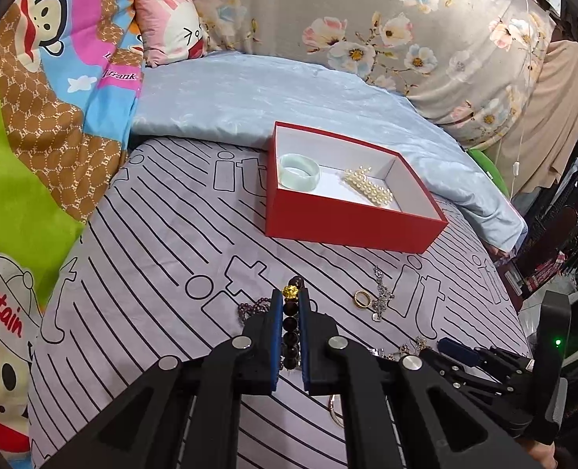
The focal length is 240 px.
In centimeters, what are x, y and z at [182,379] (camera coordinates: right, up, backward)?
(-3.5, -4.8, -6.4)

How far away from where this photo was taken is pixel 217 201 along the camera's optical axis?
0.282m

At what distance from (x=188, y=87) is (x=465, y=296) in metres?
0.679

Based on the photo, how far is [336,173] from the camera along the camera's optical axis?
39.7 centimetres

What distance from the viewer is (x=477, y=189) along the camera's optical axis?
1.830 feet

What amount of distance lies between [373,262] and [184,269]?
8.27 inches

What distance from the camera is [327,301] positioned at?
228mm

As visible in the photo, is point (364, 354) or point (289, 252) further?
point (289, 252)

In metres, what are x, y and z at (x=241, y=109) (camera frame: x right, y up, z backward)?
(-0.090, 0.239, -0.410)

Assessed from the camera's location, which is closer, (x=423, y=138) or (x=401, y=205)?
(x=401, y=205)

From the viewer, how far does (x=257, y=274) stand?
0.229 metres

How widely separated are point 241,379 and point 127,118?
43.0 centimetres

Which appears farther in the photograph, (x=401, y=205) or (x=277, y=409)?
(x=401, y=205)

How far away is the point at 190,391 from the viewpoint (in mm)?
65

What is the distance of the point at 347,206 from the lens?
0.236 metres

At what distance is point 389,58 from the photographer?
0.837 meters

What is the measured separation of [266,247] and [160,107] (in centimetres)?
33.9

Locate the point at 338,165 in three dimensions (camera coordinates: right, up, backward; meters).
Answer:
(0.086, 0.120, -0.403)

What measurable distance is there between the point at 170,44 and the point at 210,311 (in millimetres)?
875

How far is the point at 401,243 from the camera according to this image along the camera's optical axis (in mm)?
288

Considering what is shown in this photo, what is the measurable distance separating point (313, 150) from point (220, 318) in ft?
0.985

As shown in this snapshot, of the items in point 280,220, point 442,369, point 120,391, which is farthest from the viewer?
point 280,220

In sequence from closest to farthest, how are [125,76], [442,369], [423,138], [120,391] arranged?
[120,391] < [442,369] < [125,76] < [423,138]
